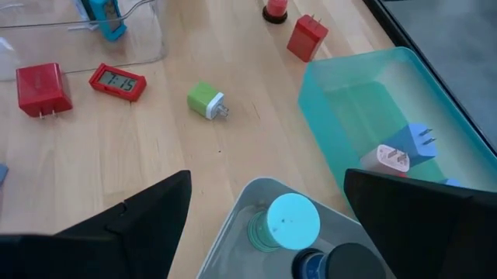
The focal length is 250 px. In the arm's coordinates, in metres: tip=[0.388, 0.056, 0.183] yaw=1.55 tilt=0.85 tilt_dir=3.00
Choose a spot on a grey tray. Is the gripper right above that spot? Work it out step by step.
Grey tray: pixel (232, 240)
Where the gripper would land: (234, 235)
Offset right in the image ≈ -0.002 m
Offset up in the image ≈ -0.005 m
Image right, in the arm's axes = (cos(yaw), sin(yaw)) = (cos(1.55), sin(1.55)) = (0.021, 1.000)
Image up, in the arm's axes = (-sin(yaw), cos(yaw)) = (-1.000, 0.021)
Move = offset right × image right + offset up × image up = -0.002 × (0.021, 1.000) + (-0.005) × (-1.000, 0.021) = (0.005, -0.002) m
Target = tip + move = (0.388, 0.056) + (0.005, -0.002) = (0.393, 0.054) m
Length of the move = √(0.005² + (-0.002)²) = 0.005 m
Lined up (within 0.02 m)? 0.005 < 0.02, so yes
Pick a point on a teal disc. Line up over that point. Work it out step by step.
Teal disc: pixel (293, 221)
Where the gripper would land: (234, 235)
Offset right in the image ≈ 0.039 m
Offset up in the image ≈ 0.001 m
Image right, in the arm's axes = (cos(yaw), sin(yaw)) = (cos(1.55), sin(1.55)) = (0.021, 1.000)
Image up, in the arm's axes = (-sin(yaw), cos(yaw)) = (-1.000, 0.021)
Move = offset right × image right + offset up × image up = 0.039 × (0.021, 1.000) + 0.001 × (-1.000, 0.021) = (0.000, 0.039) m
Target = tip + move = (0.388, 0.056) + (0.000, 0.039) = (0.388, 0.095) m
Length of the move = √(0.000² + 0.039²) = 0.039 m
Lined up before the move (within 0.02 m)? 0.039 ≥ 0.02, so no
